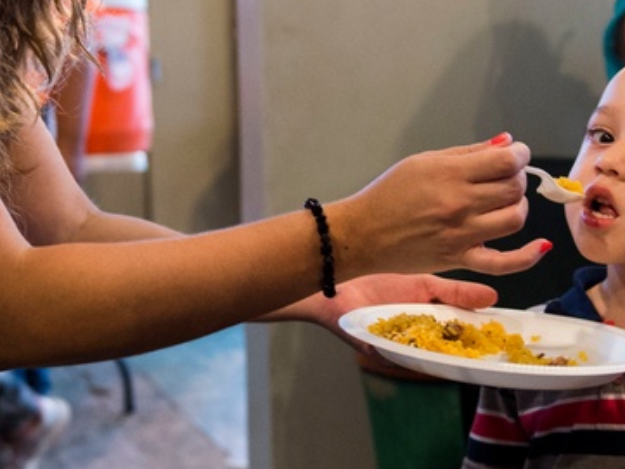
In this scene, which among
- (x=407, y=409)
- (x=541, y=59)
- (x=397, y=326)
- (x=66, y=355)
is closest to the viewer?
(x=66, y=355)

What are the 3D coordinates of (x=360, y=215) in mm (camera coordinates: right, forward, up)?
(37, 1039, 15)

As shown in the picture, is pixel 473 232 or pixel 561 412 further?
pixel 561 412

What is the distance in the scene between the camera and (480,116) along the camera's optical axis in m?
2.41

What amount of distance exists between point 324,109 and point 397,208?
4.14 feet

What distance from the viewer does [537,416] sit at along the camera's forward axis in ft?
4.59

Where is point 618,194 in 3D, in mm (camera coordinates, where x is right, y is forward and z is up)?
(309, 1353, 41)

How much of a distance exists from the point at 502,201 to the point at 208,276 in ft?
0.81

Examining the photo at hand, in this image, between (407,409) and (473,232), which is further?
(407,409)

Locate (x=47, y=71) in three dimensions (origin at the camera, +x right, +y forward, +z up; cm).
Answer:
(-28, 141, 17)

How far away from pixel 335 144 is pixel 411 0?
0.95ft

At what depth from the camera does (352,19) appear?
2295 millimetres

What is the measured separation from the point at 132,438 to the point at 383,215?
307 cm

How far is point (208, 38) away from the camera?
21.0ft

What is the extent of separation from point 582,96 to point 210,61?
13.4ft

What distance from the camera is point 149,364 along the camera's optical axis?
16.7 feet

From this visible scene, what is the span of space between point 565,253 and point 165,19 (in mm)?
4643

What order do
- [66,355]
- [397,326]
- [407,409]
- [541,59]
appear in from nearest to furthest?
1. [66,355]
2. [397,326]
3. [407,409]
4. [541,59]

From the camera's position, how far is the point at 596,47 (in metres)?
2.51

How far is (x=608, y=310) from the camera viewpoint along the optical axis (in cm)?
144

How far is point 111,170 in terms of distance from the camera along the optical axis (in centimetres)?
623

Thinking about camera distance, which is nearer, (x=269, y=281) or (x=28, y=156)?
(x=269, y=281)

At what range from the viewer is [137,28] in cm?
489
